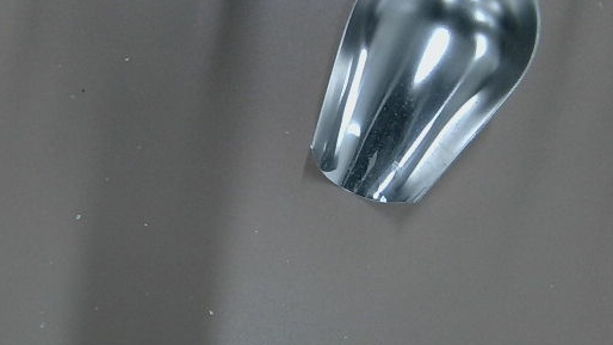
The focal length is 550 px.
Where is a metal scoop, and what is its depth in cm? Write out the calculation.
Position in the image: (440, 35)
Endpoints: (354, 6), (522, 75)
Size in pixels = √((522 − 354)² + (75 − 6)²) = 182 px
Physical size ≈ 9.7 cm
Distance = focal length × physical size / size in pixels = 550 × 9.7 / 182 = 29.3 cm
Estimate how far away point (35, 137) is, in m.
0.349
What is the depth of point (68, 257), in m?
0.350
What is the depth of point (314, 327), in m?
0.341
